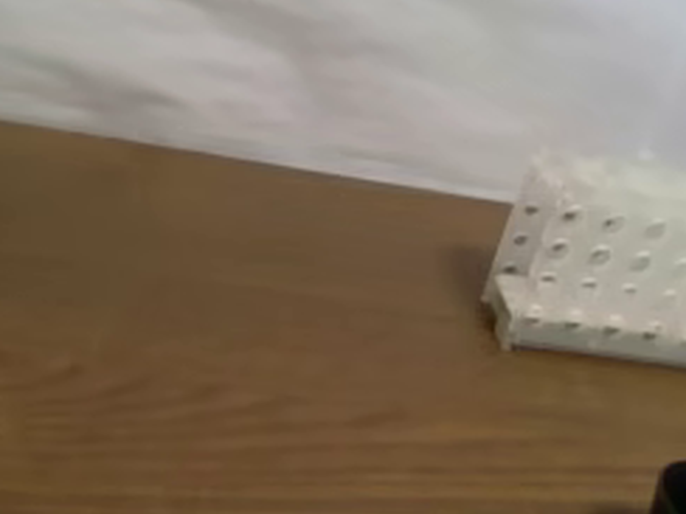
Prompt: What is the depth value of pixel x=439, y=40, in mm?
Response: 609 mm

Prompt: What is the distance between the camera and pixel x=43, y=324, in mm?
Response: 421 mm

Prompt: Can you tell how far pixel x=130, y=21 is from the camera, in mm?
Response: 584 mm

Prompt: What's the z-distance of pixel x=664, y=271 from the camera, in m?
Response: 0.492 m

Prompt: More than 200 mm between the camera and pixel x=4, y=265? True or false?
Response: true

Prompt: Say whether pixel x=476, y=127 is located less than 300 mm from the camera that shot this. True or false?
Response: false

